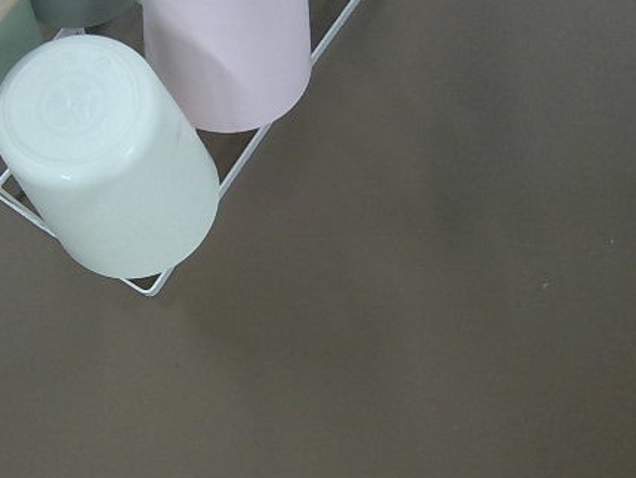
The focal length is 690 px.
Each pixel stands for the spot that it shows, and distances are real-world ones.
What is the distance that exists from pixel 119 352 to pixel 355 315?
0.414 feet

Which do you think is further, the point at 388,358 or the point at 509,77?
the point at 509,77

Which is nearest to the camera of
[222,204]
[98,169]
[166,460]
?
[98,169]

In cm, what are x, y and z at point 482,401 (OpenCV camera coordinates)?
(8.5, 8.4, 36.6)

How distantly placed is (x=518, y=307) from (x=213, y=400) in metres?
0.17

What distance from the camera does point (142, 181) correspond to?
225mm

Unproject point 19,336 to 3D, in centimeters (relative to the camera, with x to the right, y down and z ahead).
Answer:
(-15.6, 5.1, 35.1)

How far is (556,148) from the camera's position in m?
0.40

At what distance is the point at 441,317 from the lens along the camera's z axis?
37.4 cm

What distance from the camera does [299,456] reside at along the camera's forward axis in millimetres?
352

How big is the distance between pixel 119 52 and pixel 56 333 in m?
0.19

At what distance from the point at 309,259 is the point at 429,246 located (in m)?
0.07

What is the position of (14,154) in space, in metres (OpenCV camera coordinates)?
(-0.096, -0.027, 0.210)

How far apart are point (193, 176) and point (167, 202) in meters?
0.02

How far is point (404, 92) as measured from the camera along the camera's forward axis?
40.0 centimetres

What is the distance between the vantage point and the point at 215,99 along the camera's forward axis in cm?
27.6

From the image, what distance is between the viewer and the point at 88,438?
344mm

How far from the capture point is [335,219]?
38.0 centimetres

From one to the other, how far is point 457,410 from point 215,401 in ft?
0.41

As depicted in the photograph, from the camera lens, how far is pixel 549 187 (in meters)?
0.40

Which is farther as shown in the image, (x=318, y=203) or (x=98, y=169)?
(x=318, y=203)

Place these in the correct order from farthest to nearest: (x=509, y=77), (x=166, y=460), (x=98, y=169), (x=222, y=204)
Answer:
(x=509, y=77)
(x=222, y=204)
(x=166, y=460)
(x=98, y=169)

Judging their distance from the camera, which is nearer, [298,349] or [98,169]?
[98,169]
